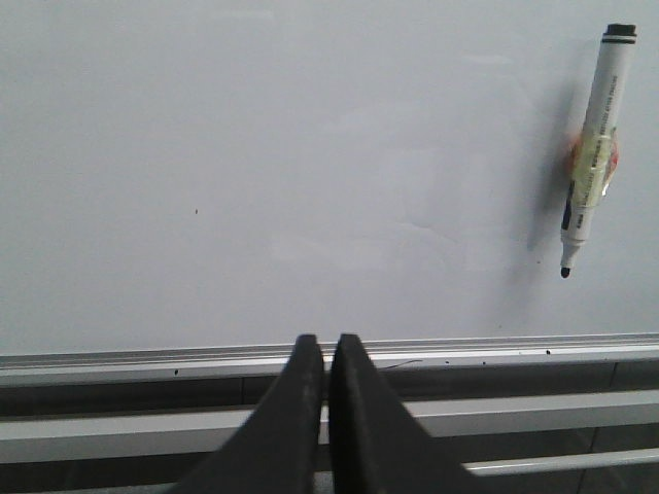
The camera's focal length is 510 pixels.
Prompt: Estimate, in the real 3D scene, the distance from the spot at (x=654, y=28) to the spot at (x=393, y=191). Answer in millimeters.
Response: 162

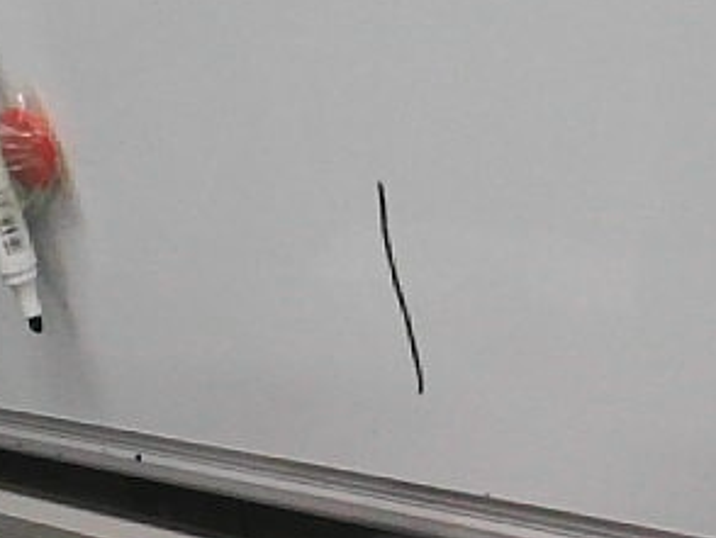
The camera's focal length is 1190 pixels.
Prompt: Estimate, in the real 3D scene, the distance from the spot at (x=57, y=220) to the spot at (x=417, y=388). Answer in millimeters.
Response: 154

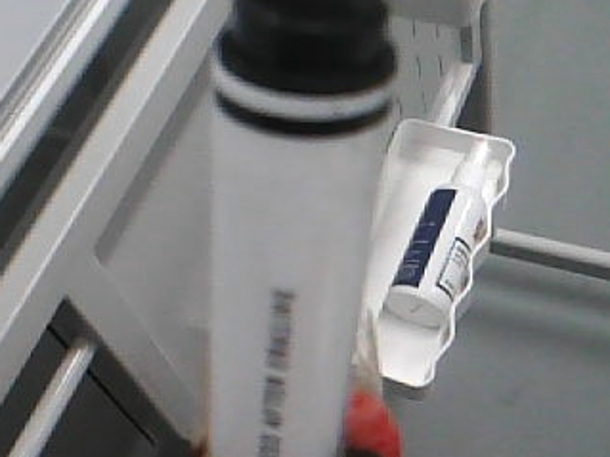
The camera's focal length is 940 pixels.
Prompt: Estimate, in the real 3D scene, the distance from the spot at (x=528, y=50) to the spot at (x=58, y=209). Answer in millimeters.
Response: 1105

